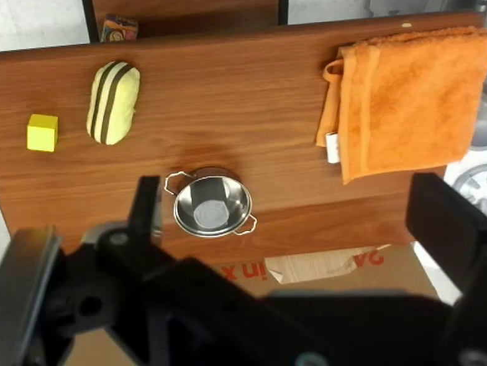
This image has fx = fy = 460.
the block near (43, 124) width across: 32 mm.
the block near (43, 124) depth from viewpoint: 509 mm.
